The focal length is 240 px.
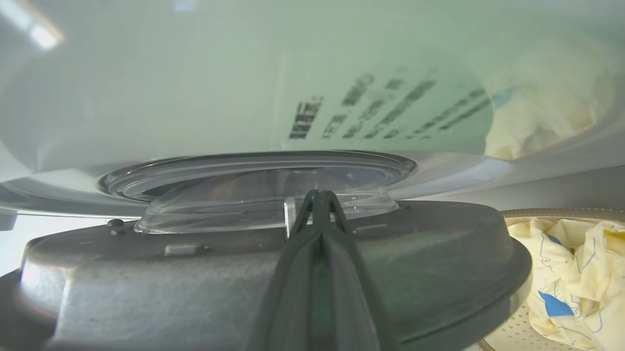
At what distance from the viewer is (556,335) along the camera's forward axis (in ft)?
1.049

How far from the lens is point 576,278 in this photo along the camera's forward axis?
275mm

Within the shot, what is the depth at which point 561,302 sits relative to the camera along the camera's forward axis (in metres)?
0.298

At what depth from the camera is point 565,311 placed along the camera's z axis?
29.6 cm
